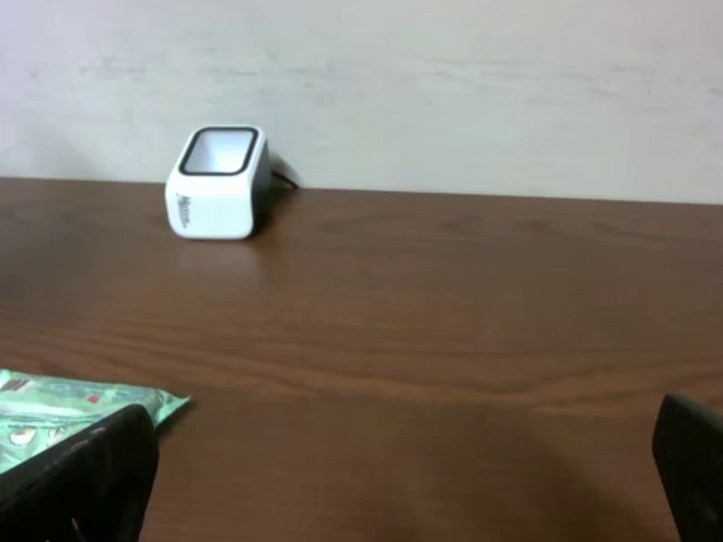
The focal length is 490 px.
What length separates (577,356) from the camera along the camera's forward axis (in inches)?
13.46

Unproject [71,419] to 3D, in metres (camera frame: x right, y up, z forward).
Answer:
(-0.159, -0.082, 0.280)

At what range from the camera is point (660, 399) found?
0.989 feet

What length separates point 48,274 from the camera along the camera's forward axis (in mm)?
472

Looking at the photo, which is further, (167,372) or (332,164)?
(332,164)

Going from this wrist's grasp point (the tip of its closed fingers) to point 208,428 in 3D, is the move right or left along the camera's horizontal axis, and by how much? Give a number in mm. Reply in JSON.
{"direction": "left", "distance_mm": 99}

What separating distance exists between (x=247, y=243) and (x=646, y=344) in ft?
1.225

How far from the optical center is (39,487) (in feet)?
0.227

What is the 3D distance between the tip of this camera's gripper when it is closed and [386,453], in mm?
201

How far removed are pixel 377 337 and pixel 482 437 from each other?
0.374 ft

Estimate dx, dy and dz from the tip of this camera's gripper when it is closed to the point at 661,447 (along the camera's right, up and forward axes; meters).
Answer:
(0.051, 0.000, -0.005)

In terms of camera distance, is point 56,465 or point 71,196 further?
point 71,196

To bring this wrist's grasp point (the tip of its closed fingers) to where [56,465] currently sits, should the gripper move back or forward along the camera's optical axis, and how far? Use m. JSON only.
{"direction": "back", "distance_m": 0.021}

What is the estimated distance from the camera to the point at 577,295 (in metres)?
0.403

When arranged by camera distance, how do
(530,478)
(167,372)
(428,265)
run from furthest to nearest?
(428,265)
(167,372)
(530,478)

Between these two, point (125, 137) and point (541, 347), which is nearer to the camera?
point (541, 347)

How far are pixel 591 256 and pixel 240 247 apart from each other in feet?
1.137

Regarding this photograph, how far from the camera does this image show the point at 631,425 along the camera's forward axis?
286mm

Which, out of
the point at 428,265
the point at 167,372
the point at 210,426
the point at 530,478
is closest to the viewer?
the point at 530,478

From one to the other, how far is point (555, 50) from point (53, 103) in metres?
0.605

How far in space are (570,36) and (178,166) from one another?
42.6 cm

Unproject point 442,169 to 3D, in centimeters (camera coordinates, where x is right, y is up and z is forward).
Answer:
(9.9, 12.3, 58.8)

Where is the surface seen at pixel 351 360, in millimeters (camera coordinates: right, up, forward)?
(-6, -64, 351)

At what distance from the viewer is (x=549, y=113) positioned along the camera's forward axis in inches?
20.95

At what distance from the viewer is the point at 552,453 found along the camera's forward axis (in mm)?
274

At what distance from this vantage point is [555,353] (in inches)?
13.57

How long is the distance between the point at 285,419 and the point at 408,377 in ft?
0.283
